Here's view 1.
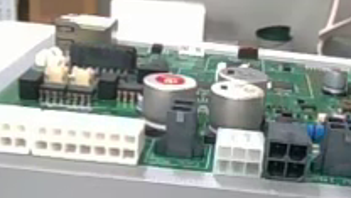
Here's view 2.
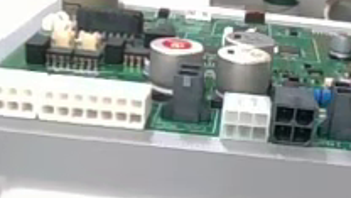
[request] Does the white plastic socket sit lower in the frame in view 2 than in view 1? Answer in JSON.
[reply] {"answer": "no"}
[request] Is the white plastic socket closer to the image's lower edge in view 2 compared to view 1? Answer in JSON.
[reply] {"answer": "no"}
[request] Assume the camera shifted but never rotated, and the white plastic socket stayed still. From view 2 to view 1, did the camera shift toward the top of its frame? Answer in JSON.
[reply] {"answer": "yes"}
